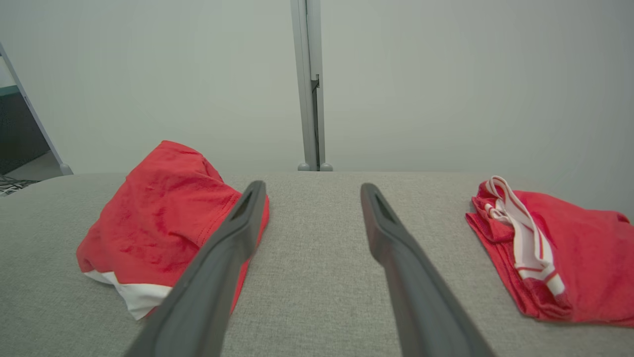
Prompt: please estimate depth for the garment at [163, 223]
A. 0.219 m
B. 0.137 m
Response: A. 0.219 m

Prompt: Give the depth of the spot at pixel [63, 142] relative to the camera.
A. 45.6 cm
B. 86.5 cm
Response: B. 86.5 cm

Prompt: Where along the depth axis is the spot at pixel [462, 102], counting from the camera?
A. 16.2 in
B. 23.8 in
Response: B. 23.8 in

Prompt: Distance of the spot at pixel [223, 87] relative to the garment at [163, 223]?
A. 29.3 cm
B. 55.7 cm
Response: B. 55.7 cm

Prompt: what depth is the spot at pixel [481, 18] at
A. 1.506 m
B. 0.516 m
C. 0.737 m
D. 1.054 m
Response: B. 0.516 m

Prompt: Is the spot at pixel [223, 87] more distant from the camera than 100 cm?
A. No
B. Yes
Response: A. No

